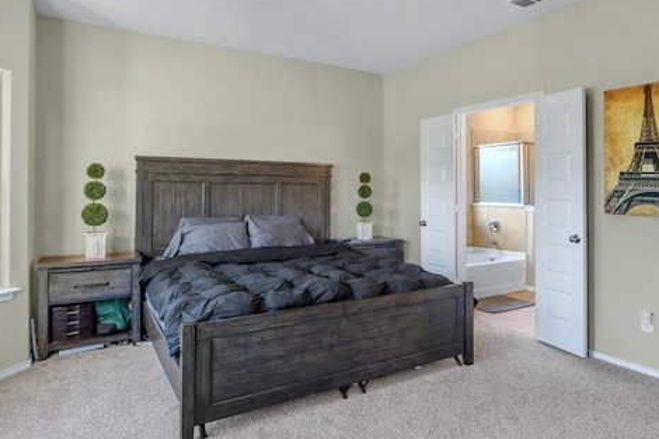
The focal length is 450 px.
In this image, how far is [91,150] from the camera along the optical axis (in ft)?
13.2

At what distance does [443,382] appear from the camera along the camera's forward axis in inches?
116

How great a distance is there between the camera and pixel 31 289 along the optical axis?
355cm

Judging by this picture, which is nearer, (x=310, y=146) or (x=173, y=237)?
(x=173, y=237)

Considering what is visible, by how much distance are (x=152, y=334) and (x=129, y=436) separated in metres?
1.07

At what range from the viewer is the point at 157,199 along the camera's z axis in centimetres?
426

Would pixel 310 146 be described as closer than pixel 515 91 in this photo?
No

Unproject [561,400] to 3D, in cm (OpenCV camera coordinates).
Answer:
(137, 106, 268)

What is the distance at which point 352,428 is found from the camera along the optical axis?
2.42 meters

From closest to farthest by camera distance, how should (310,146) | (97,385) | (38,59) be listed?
(97,385) → (38,59) → (310,146)

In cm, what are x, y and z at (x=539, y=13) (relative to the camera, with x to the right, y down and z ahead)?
(173, -170, 353)

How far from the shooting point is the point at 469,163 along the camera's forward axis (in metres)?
6.14

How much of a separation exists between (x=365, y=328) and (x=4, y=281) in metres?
2.46

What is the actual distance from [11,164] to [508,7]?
383 cm

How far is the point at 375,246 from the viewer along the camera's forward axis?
16.4 ft

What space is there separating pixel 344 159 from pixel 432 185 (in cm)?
111

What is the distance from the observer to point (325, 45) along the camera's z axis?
14.6 ft

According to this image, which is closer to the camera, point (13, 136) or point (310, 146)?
point (13, 136)

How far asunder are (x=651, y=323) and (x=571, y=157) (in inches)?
49.6

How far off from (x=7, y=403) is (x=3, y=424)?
0.29m

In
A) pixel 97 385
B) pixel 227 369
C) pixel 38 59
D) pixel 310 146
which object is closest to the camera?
pixel 227 369

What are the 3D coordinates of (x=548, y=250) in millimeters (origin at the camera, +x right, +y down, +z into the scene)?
(1764, 243, 3569)

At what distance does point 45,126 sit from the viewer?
384 cm
